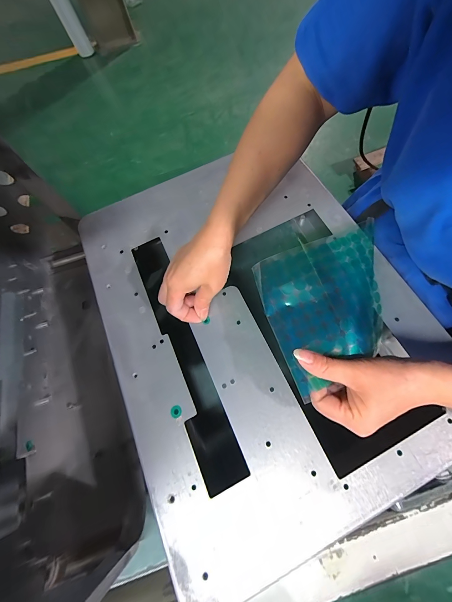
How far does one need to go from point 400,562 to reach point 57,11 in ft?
9.280

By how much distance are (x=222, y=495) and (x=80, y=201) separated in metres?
1.667

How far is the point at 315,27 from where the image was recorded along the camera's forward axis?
21.5 centimetres

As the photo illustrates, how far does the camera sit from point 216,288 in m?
0.301

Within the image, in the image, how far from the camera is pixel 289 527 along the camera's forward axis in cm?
27.9

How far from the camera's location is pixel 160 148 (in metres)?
1.608

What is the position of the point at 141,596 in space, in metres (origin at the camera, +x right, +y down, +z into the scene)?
(-0.098, 0.345, 0.399)

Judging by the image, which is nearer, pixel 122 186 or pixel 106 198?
pixel 122 186

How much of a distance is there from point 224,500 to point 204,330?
6.22 inches

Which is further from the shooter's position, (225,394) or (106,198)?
(106,198)

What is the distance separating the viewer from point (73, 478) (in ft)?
1.452

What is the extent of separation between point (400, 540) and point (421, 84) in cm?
48.6

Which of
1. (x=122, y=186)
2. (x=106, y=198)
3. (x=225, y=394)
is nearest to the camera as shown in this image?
(x=225, y=394)

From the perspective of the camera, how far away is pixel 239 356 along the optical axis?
325mm

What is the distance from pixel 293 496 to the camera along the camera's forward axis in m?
0.283

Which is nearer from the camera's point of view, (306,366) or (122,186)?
(306,366)

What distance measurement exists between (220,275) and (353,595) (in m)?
0.391

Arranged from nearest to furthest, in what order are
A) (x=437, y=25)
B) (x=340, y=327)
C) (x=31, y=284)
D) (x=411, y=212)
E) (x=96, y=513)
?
(x=437, y=25), (x=411, y=212), (x=340, y=327), (x=96, y=513), (x=31, y=284)

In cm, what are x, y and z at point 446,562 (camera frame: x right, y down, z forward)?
(25.6, 29.3, 35.7)

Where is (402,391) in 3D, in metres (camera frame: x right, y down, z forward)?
(0.143, 0.069, 0.229)

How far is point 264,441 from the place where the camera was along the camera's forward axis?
11.70 inches

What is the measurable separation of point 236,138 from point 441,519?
1.738 m

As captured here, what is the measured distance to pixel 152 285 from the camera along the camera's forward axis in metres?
0.522
